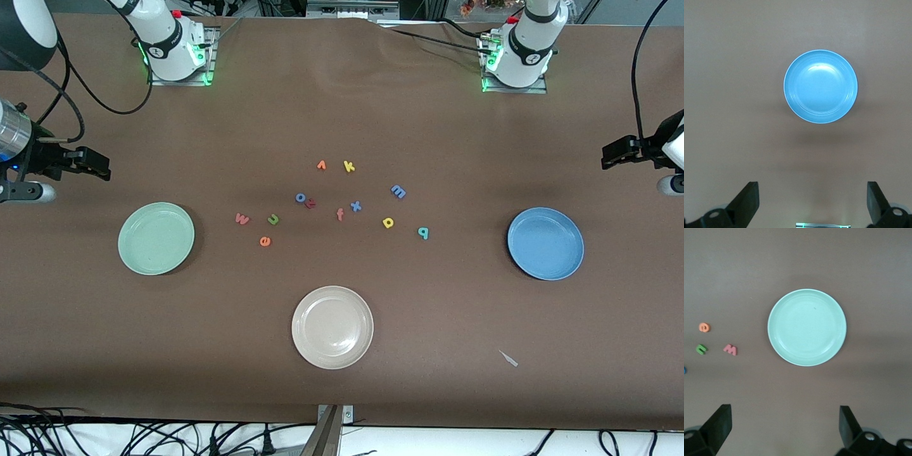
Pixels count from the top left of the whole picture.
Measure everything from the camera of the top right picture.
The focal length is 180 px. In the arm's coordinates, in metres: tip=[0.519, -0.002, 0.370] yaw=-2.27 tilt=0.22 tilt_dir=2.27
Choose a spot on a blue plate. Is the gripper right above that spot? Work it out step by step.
Blue plate: at (821, 87)
Where the gripper would land: (825, 99)
Gap right in the image ~ -0.013 m
Gap up in the image ~ 0.034 m
Image right, in the arm's axes = (cos(yaw), sin(yaw)) = (cos(-2.27), sin(-2.27)) = (-0.644, -0.765)
Image up, in the arm's axes = (-sin(yaw), cos(yaw)) = (0.765, -0.644)
Move = gap right * image right + gap up * image up = -0.013 * (-0.644, -0.765) + 0.034 * (0.765, -0.644) = (0.034, -0.012) m
Target = tip + move = (0.519, -0.002) + (0.034, -0.012) = (0.553, -0.014) m
Distance to move = sqrt(0.034**2 + (-0.012)**2) = 0.036 m
Lined up (within 0.02 m)? 0.036 >= 0.02, so no
